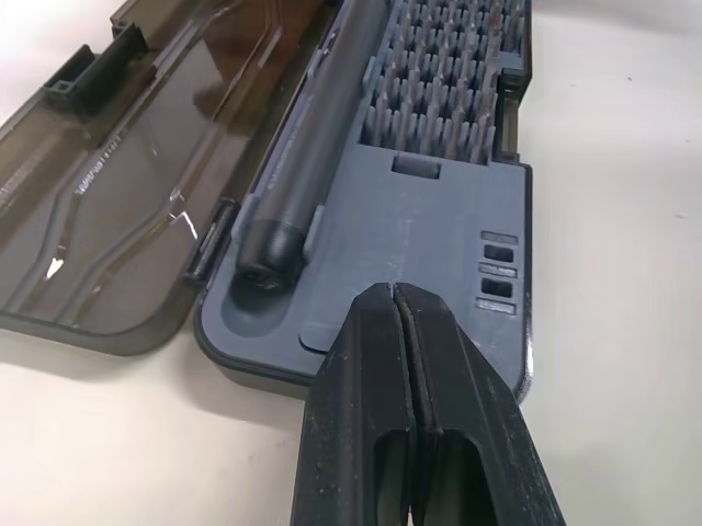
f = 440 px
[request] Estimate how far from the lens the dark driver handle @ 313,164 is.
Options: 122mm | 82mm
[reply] 122mm
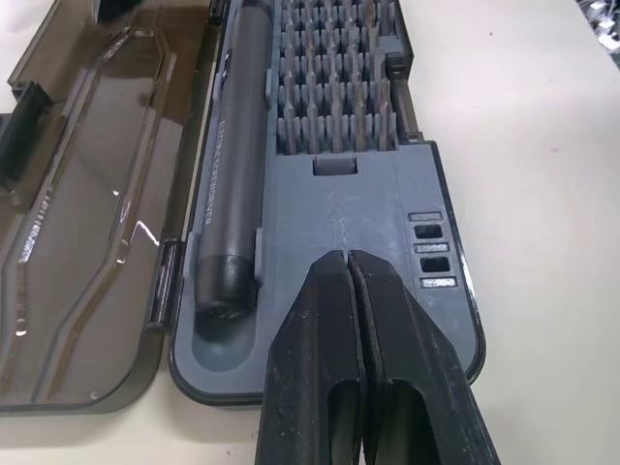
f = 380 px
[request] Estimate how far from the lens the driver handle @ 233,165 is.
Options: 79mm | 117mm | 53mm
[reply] 117mm
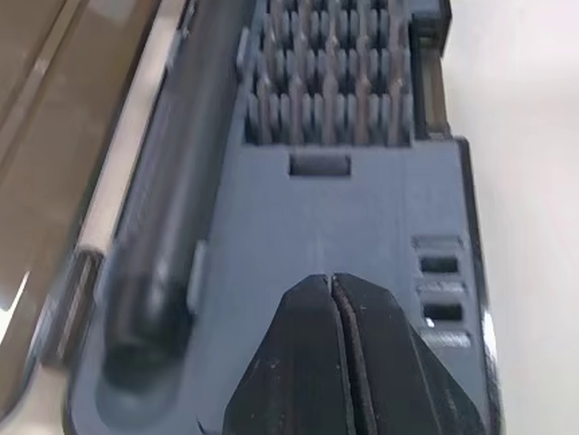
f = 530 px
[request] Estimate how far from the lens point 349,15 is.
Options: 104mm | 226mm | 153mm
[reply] 153mm
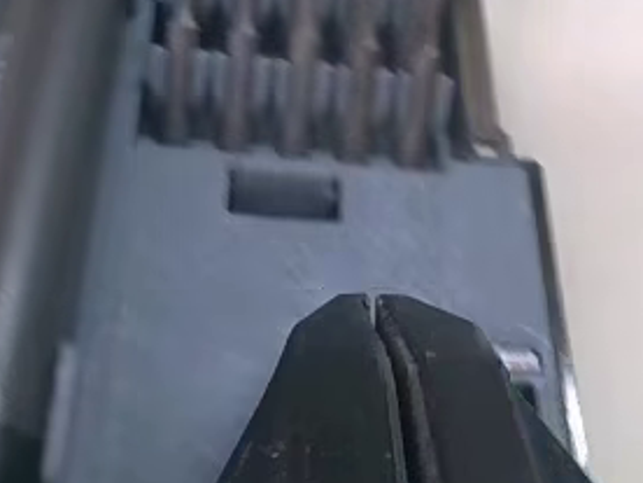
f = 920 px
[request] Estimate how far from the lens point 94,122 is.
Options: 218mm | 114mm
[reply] 114mm
